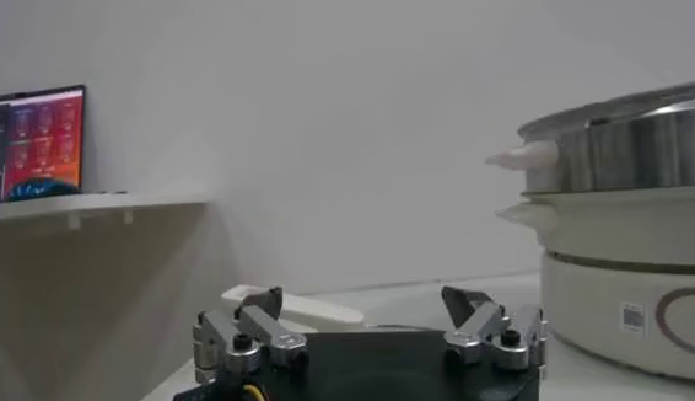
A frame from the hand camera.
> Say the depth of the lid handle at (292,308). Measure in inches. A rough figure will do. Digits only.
15
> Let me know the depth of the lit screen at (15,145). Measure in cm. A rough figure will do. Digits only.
78
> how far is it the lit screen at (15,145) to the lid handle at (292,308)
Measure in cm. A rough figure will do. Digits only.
75
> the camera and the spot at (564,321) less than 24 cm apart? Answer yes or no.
No
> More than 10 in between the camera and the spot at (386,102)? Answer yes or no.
Yes
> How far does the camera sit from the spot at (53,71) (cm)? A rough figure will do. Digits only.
79
